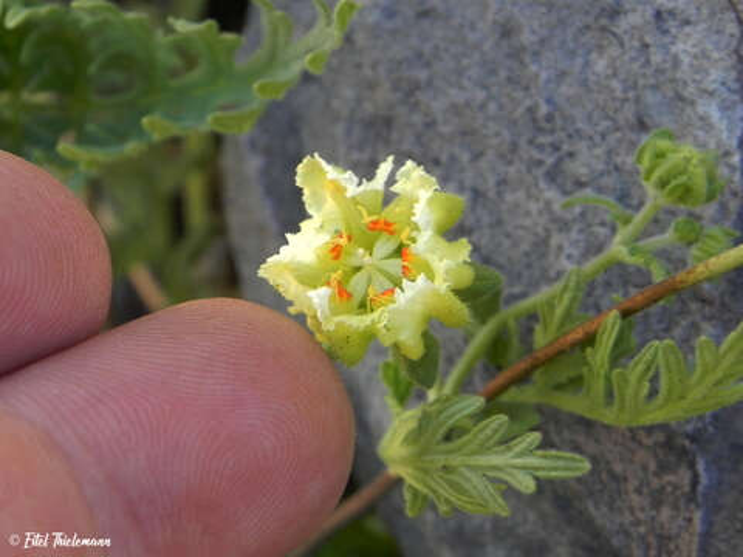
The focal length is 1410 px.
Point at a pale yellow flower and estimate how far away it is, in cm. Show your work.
Position in the image: (372, 259)
Edges: (297, 167), (449, 325)
Span in pixels = √((449 - 297)² + (325 - 167)²) = 219 px
True span ≈ 1.5 cm
Distance from the camera = focal length · true span / span in pixels = 1410 · 1.5 / 219 = 9.7 cm
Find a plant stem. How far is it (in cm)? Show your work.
Position in the image: (544, 297)
Edges: (441, 389), (661, 206)
Span in pixels = √((661 - 441)² + (389 - 206)²) = 286 px
True span ≈ 2.1 cm
Distance from the camera = focal length · true span / span in pixels = 1410 · 2.1 / 286 = 10.4 cm
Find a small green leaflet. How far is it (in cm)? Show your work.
Position in the image: (468, 458)
Edges: (380, 447), (587, 471)
Span in pixels = √((587 - 380)² + (471 - 447)²) = 208 px
True span ≈ 1.5 cm
Distance from the camera = focal length · true span / span in pixels = 1410 · 1.5 / 208 = 10.2 cm
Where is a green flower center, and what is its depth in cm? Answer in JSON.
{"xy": [369, 265], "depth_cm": 9.5}
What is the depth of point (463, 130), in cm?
11.7
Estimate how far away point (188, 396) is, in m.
0.094
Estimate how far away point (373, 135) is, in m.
0.124
